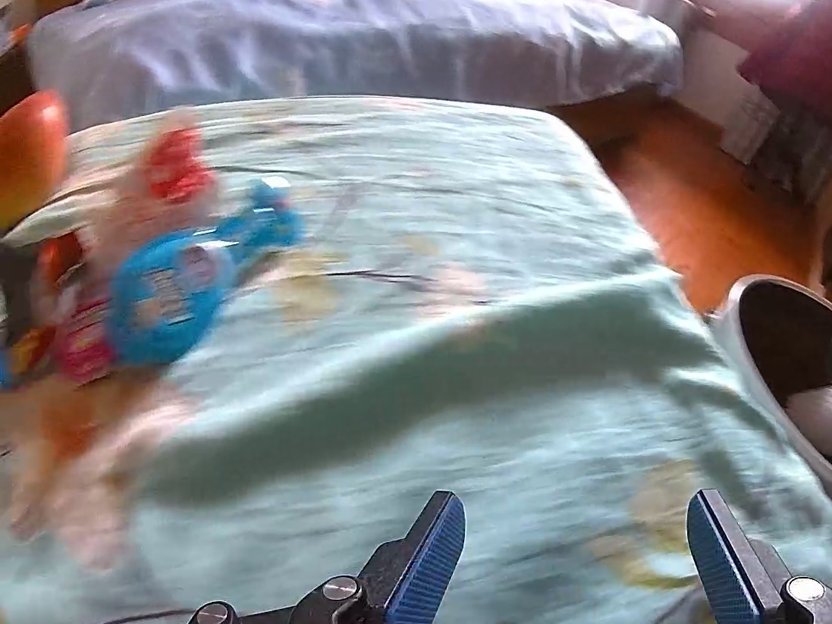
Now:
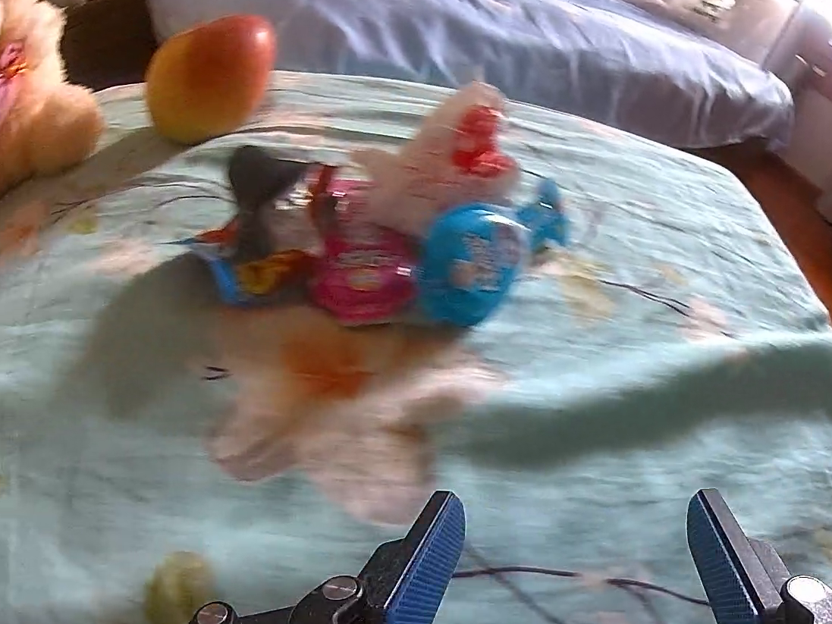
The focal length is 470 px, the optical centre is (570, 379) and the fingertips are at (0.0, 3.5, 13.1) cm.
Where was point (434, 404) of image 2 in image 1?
[130, 450]
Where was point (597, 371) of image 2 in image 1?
[286, 384]
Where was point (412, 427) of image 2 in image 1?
[119, 474]
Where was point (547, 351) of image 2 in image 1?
[244, 370]
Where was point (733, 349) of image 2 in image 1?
[467, 321]
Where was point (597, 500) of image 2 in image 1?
[270, 532]
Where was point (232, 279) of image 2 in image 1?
out of view
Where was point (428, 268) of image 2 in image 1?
[117, 316]
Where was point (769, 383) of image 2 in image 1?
[524, 354]
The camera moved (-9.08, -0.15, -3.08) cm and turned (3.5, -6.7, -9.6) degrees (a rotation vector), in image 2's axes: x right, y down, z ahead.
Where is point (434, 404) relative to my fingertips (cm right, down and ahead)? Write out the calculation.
Match in image 1: (130, 450)
Lens distortion: too large to triangulate
Estimated depth ≈ 15.1 cm
Right of the camera = (x - centre x) × depth / focal length = (434 - 570) × 15.1 / 470 = -4.4 cm
Down from the camera = (y - centre y) × depth / focal length = (404 - 379) × 15.1 / 470 = 0.8 cm
Offset = (right, down, depth) - fingertips = (-4.4, 0.8, 15.1) - (0.0, 3.5, 13.1) = (-4.4, -2.7, 2.0) cm
Between the fingers? no
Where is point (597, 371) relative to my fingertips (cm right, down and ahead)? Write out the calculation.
Match in image 1: (286, 384)
Lens distortion: too large to triangulate
Estimated depth ≈ 18.3 cm
Right of the camera = (x - centre x) × depth / focal length = (597 - 570) × 18.3 / 470 = 1.1 cm
Down from the camera = (y - centre y) × depth / focal length = (371 - 379) × 18.3 / 470 = -0.3 cm
Offset = (right, down, depth) - fingertips = (1.1, -0.3, 18.3) - (0.0, 3.5, 13.1) = (1.1, -3.8, 5.2) cm
Between the fingers? no
